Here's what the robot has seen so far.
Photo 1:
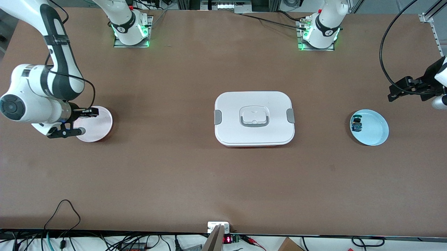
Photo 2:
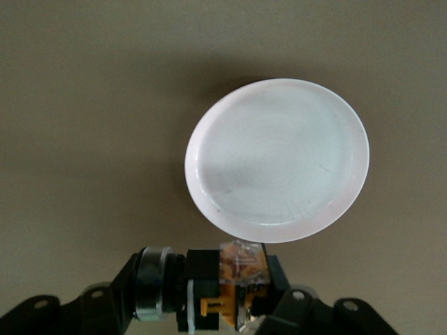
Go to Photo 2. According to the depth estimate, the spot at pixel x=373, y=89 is 25.4 centimetres from the camera.
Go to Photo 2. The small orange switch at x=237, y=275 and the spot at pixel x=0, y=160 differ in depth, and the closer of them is the small orange switch at x=237, y=275.
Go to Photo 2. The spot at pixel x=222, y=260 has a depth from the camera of 13.3 centimetres.
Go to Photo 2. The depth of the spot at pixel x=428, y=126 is 26.9 centimetres.
